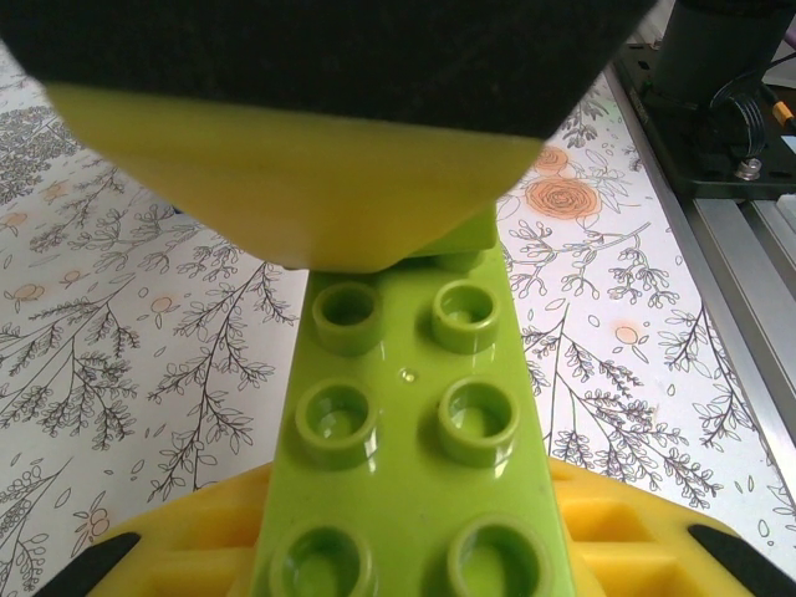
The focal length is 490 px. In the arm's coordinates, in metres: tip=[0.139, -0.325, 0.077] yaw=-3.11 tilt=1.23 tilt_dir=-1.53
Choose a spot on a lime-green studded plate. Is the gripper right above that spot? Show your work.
Lime-green studded plate: at (403, 422)
Where the gripper would land: (411, 476)
Error right in the picture ≈ 0.002 m
Error up in the picture ≈ -0.012 m (as if seen from straight overhead; perspective puts the point's pixel above the landing spot)
Picture right, in the arm's axes = (cos(yaw), sin(yaw)) = (cos(-3.11), sin(-3.11)) = (-1.000, -0.032)
Picture up, in the arm's axes = (-sin(yaw), cos(yaw)) = (0.032, -1.000)
Move = error right × picture right + error up × picture up = 0.002 × (-1.000, -0.032) + (-0.012) × (0.032, -1.000) = (-0.002, 0.012) m
New position = tip + move = (0.139, -0.325) + (-0.002, 0.012) = (0.137, -0.313) m
Length of the move = √((-0.002)² + 0.012²) = 0.012 m
Lined up (within 0.02 m)? 0.012 < 0.02, so yes
